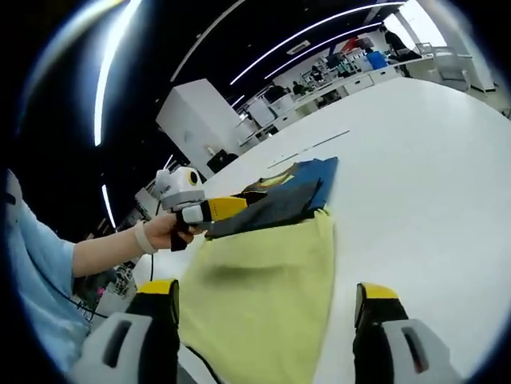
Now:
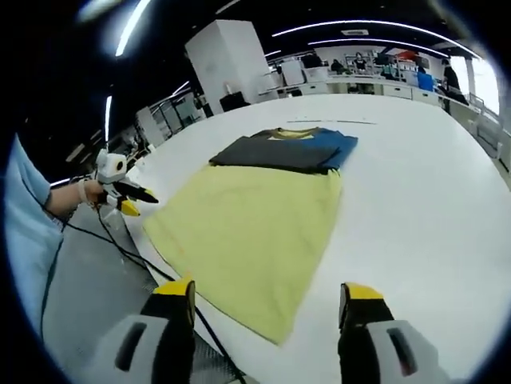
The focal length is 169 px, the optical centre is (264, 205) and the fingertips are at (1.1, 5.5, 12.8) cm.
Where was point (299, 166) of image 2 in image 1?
[285, 217]
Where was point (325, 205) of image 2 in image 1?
[319, 253]
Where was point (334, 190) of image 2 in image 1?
[325, 231]
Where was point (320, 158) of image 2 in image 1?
[304, 199]
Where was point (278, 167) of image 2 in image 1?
[266, 226]
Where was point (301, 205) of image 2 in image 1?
[294, 263]
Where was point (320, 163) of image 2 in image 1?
[305, 206]
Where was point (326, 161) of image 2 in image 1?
[311, 200]
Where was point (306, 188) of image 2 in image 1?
[296, 240]
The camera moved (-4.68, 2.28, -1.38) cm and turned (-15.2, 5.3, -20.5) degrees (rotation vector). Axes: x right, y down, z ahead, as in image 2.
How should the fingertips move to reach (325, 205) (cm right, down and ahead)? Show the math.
In image 1: (319, 253)
Lens distortion: small
Corrected for the turn = (319, 253) rotated by (15.2, -5.3, 20.5) degrees = (289, 220)
Disparity in x = 289 − 325 = -36 px
Pixels from centre = 289 − 264 = 25 px
Depth = (focal length × move right − pixels from centre × move ahead) ÷ disparity = (169 × (-4.68) − 25 × (-1.38)) ÷ (-36) = (-790.92 − (-34.5)) ÷ (-36) = -756.42 ÷ (-36) = 21.0 cm
Right of the camera ≈ 7.9 cm
Down from the camera ≈ 0.0 cm
Offset = (right, down, depth) − fingertips = (7.9, 0.0, 21.0) − (1.1, 5.5, 12.8) = (6.8, -5.5, 8.2) cm
Is that point where the fingertips would close? no
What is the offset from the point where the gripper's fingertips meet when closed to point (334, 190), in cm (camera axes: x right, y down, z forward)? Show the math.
In image 1: (325, 231)
Lens distortion: too large to triangulate
Estimated depth ≈ 21.5 cm
Right of the camera ≈ 9.5 cm
Down from the camera ≈ -2.1 cm
Offset = (right, down, depth) − fingertips = (9.5, -2.1, 21.5) − (1.1, 5.5, 12.8) = (8.4, -7.6, 8.7) cm
Is that point where the fingertips would close? no
